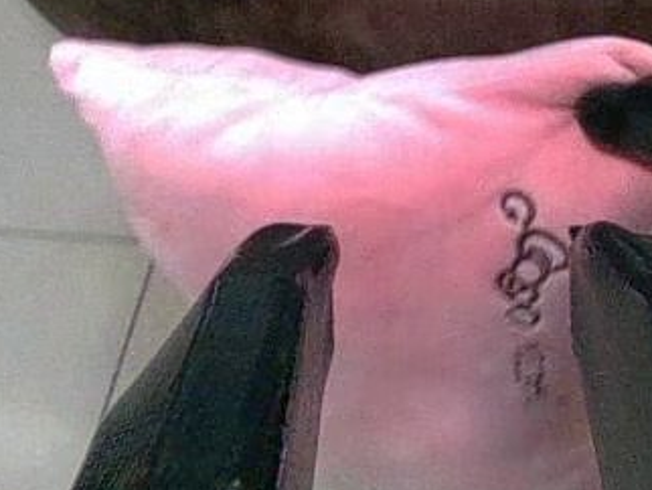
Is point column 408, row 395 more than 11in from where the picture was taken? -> Yes
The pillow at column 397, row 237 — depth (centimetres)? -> 33.2
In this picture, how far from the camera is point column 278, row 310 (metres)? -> 0.076
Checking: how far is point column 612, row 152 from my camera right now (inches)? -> 11.7
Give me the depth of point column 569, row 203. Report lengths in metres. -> 0.305
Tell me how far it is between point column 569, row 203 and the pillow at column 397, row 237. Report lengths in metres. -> 0.070
